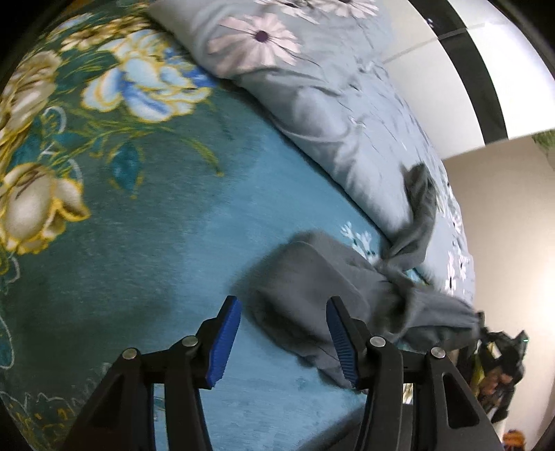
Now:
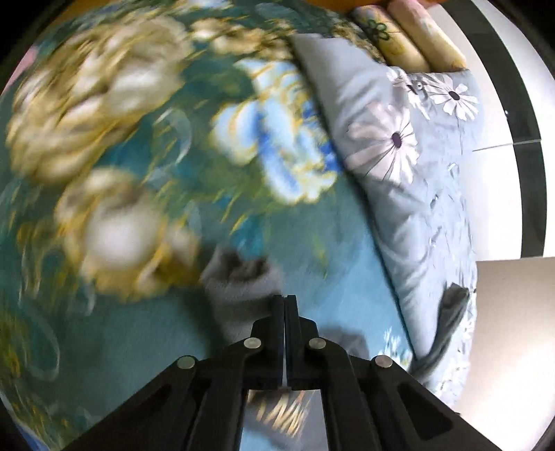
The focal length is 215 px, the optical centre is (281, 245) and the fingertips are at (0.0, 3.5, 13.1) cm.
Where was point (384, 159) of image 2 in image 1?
[251, 54]
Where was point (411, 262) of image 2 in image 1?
[330, 138]
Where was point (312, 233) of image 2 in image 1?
[191, 139]
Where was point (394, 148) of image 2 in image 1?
[260, 42]
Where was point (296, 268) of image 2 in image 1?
[180, 173]
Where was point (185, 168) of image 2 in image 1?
[64, 137]
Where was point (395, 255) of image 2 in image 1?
[307, 137]
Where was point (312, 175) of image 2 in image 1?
[181, 95]
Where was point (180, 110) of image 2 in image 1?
[57, 102]
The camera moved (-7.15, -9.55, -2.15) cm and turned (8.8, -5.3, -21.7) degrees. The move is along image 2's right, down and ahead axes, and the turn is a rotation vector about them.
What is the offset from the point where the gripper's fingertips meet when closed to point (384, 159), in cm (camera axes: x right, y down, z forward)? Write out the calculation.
Same point in image 1: (251, 54)
Lens distortion: too large to triangulate
Depth ≈ 24.4 cm
Right of the camera ≈ 13.6 cm
Down from the camera ≈ -11.3 cm
Offset = (right, down, depth) - fingertips = (13.6, -11.3, 24.4) - (0.0, 3.5, 13.1) = (13.6, -14.8, 11.3) cm
Would closing now pinch that exact spot? no
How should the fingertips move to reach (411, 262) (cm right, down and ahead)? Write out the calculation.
Same point in image 1: (330, 138)
Lens distortion: too large to triangulate
Depth ≈ 28.8 cm
Right of the camera ≈ 20.1 cm
Down from the camera ≈ 2.6 cm
Offset = (right, down, depth) - fingertips = (20.1, 2.6, 28.8) - (0.0, 3.5, 13.1) = (20.1, -0.9, 15.7) cm
Would closing now pinch that exact spot? no
